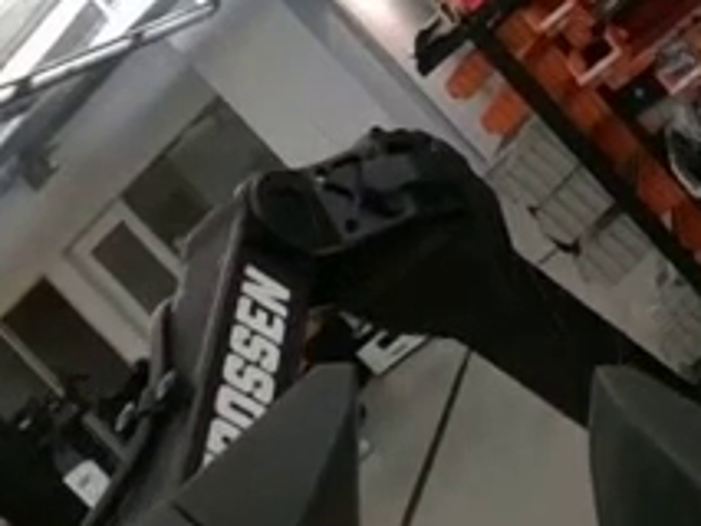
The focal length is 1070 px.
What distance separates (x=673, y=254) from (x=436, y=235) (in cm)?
221.4

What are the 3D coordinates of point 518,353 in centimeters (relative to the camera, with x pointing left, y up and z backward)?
(-7.7, -4.1, -48.8)

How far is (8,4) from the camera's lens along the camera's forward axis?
4937mm

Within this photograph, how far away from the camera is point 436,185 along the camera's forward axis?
43.5 cm

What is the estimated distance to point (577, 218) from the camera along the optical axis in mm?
2765

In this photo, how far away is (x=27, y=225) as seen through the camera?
543.5 cm

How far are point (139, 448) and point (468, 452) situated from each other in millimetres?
3661

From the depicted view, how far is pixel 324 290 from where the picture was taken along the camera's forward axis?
1.410 feet

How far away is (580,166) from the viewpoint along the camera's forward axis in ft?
8.555

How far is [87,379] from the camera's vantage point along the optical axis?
5.384 m

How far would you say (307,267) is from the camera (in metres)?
0.391

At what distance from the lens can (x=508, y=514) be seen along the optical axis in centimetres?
323.0

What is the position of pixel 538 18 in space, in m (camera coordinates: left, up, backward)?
(-0.390, 0.511, -2.191)

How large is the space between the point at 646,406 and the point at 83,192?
5.531 meters

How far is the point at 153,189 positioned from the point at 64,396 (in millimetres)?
1139

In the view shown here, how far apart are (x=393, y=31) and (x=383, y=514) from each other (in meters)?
2.443

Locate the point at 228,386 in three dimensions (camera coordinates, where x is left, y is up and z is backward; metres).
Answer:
(0.038, -0.038, -0.333)
